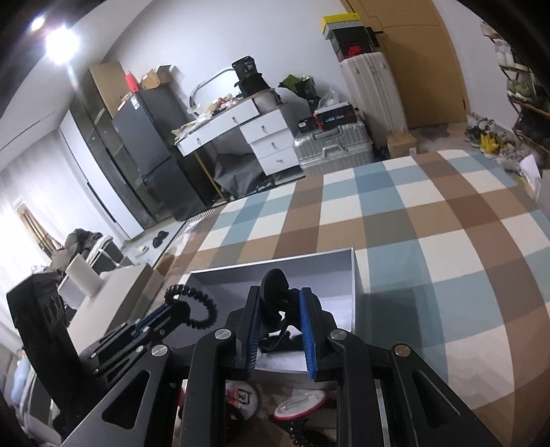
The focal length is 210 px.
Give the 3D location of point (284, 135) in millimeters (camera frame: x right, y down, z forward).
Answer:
(26, -753, 1415)

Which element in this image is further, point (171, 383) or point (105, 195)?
point (105, 195)

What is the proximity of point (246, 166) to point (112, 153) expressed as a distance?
1.692m

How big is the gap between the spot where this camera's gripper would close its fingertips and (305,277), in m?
0.063

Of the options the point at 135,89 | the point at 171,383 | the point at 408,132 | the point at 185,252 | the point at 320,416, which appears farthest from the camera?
the point at 135,89

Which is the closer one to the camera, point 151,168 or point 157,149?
point 157,149

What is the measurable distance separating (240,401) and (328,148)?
128.7 centimetres

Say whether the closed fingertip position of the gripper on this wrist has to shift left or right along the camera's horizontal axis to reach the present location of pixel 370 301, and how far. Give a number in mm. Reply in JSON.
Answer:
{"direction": "right", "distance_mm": 83}

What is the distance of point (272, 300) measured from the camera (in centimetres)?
11.7

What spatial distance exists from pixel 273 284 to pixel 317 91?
1.860m

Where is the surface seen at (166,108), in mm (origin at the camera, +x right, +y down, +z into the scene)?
(-1122, -1272, 1563)

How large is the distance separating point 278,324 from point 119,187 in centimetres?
288.5

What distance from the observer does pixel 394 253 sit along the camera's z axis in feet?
0.688

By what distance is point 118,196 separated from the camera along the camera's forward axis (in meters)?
2.132

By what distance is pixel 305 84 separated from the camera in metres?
1.288

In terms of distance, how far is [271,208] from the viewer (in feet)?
1.363

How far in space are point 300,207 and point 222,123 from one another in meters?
1.387

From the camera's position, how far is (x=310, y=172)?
129.0 cm

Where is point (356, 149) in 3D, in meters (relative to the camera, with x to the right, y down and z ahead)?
(0.455, -0.538, 1.138)

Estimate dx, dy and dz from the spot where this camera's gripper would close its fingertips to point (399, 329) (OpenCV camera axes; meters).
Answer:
(0.100, 0.040, 0.019)

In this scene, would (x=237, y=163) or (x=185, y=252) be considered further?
(x=237, y=163)

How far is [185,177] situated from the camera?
1748mm

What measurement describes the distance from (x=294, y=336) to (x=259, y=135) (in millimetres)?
1526

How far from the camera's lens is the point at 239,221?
43.1cm

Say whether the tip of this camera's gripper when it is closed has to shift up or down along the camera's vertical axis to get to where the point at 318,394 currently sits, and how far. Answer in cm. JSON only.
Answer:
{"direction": "down", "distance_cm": 7.8}

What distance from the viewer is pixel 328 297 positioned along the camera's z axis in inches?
7.88

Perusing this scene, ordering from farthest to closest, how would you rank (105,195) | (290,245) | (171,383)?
(105,195), (290,245), (171,383)
